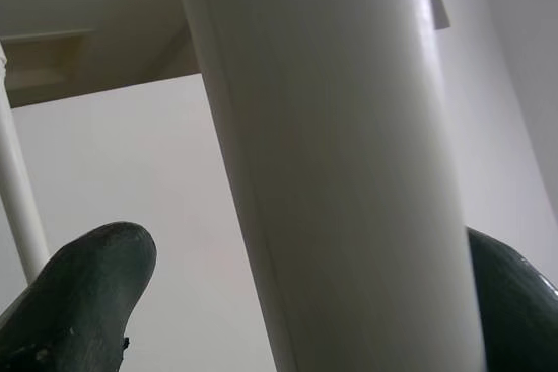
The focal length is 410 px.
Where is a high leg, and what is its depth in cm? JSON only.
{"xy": [334, 156], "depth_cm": 6.0}
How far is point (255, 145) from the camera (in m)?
0.064
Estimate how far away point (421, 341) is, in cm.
6.1
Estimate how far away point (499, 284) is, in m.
0.063
